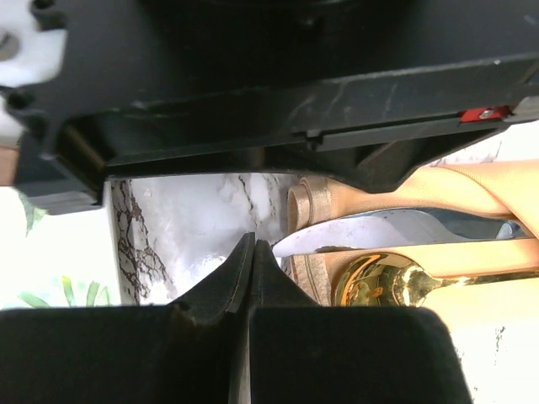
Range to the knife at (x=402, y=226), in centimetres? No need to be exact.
The camera is 15 cm from the knife at (x=402, y=226).
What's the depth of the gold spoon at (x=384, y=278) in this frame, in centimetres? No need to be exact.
I'd estimate 16 cm.
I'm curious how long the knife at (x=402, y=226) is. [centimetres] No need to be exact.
It's 11 cm long.
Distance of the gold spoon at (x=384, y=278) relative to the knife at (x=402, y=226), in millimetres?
About 26 mm apart.
